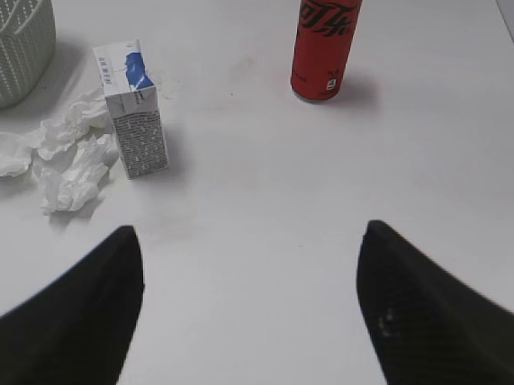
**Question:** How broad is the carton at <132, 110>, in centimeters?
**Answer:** It measures about 4 centimeters.

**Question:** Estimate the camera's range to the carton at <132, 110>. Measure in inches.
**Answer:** 13 inches or so.

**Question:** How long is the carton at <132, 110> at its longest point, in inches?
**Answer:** I'd guess 5 inches.

